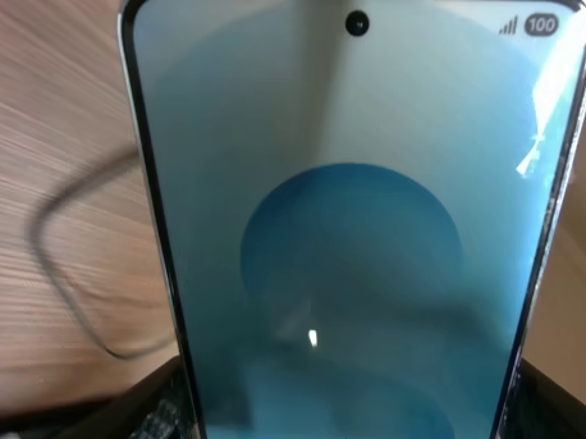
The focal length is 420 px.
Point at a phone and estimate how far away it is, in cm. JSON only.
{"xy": [358, 126], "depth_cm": 6.6}
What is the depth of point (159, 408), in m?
0.078
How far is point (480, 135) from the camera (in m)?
0.066
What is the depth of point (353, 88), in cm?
6.4
